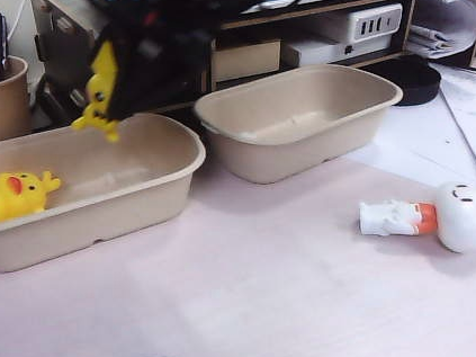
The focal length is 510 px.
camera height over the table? around 225 millimetres
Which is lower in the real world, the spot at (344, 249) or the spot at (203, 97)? the spot at (344, 249)
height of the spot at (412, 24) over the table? around 64 millimetres
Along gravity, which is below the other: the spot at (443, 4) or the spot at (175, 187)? the spot at (175, 187)
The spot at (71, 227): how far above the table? around 27 millimetres
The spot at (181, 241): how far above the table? around 0 millimetres
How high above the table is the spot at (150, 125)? around 43 millimetres
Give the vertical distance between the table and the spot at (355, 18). around 87 millimetres
